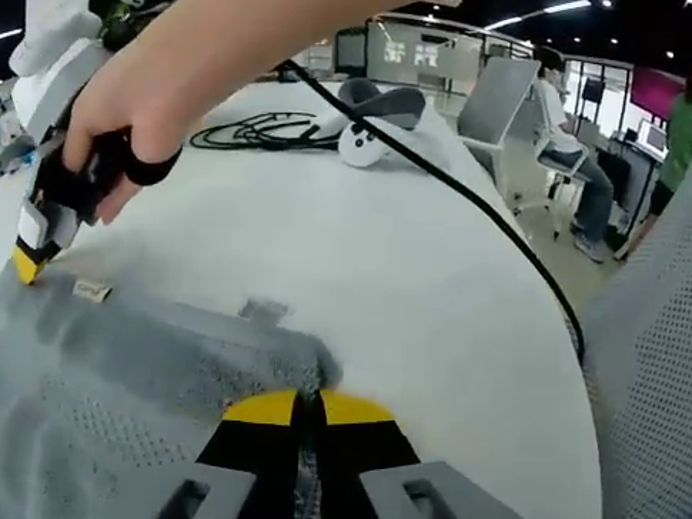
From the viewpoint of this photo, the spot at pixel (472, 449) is 104 mm away.
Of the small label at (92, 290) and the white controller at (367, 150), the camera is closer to the small label.
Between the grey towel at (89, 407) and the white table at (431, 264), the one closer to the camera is the grey towel.
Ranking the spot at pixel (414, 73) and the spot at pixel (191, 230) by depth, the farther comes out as the spot at pixel (414, 73).
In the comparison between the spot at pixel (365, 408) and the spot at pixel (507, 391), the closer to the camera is the spot at pixel (365, 408).
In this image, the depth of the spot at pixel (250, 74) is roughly 93 mm.
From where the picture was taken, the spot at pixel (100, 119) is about 93 mm away.
